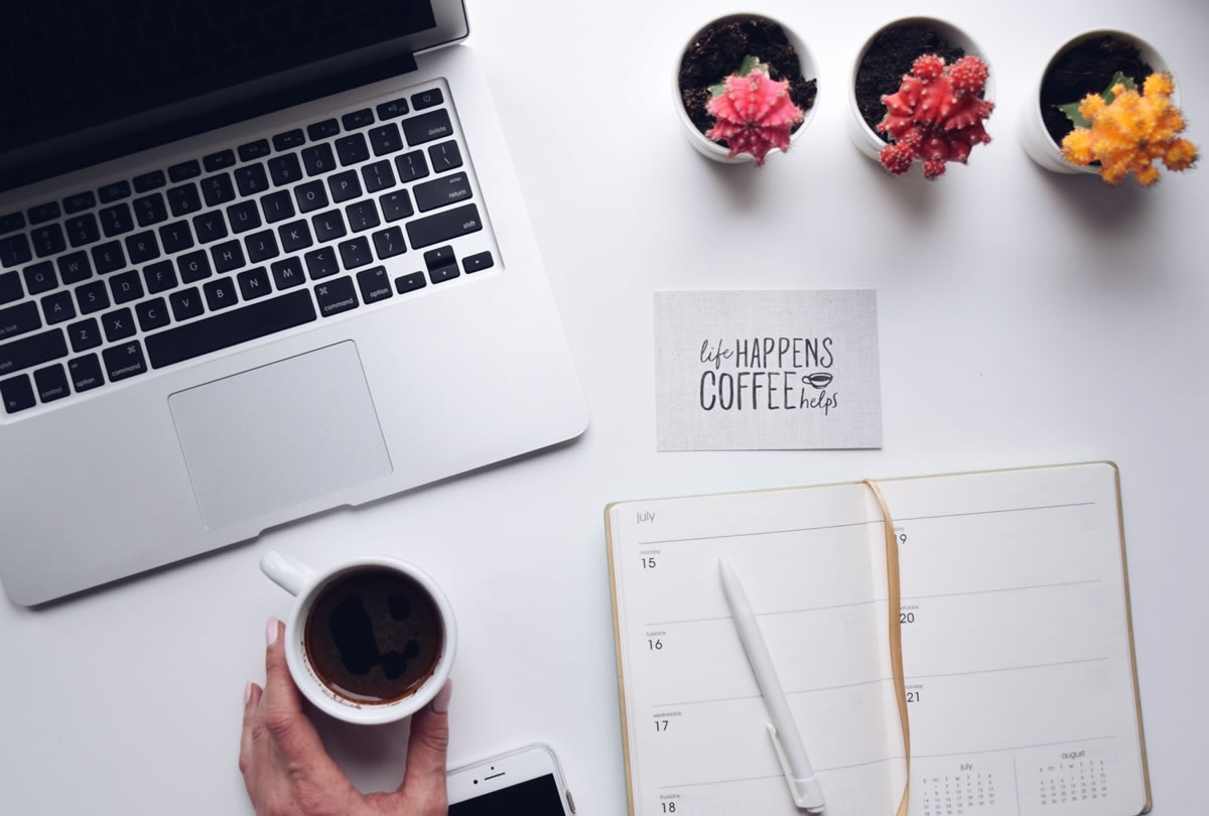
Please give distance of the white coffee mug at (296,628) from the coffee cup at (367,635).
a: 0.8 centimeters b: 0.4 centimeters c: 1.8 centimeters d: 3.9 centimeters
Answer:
d: 3.9 centimeters
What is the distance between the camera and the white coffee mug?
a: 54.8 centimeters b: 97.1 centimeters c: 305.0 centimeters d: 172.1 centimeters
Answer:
a: 54.8 centimeters
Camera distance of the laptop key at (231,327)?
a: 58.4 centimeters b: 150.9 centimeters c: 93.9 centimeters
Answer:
a: 58.4 centimeters
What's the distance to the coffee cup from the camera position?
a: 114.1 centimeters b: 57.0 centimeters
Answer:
b: 57.0 centimeters
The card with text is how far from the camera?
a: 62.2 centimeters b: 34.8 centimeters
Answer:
a: 62.2 centimeters
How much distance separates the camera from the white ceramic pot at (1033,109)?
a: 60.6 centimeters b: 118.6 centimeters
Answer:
a: 60.6 centimeters
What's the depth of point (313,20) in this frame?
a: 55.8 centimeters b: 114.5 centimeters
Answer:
a: 55.8 centimeters
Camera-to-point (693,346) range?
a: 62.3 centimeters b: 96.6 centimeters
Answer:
a: 62.3 centimeters
